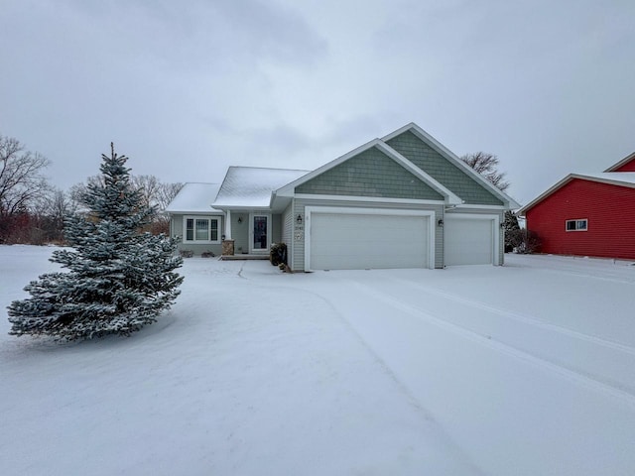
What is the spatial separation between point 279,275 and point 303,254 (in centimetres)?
113

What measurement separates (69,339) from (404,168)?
1029cm

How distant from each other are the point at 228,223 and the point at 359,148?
328 inches

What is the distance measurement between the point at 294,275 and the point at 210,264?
5015mm

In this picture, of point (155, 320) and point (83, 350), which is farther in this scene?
point (155, 320)

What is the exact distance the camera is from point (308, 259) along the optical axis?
9.73 meters

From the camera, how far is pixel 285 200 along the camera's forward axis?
10930 mm

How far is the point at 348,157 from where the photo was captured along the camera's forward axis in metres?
9.77

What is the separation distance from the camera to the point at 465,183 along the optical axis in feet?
39.6

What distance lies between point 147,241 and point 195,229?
11890 millimetres

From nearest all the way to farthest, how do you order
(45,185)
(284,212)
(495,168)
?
(284,212) < (45,185) < (495,168)

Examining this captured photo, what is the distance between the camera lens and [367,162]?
10000mm

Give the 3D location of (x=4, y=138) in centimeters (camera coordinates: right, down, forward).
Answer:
(-2690, -857, 2306)

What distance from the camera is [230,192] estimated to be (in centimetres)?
1530

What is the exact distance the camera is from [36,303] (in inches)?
140

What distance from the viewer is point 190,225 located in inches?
614

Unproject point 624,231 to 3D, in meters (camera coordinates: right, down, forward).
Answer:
(15.06, -0.32, 13.16)

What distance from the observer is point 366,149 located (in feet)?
32.5

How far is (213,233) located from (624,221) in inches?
842

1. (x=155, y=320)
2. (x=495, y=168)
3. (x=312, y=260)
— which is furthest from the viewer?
(x=495, y=168)

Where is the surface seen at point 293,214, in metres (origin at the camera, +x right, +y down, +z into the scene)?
(-0.88, -0.84, 9.70)

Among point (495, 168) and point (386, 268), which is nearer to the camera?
point (386, 268)
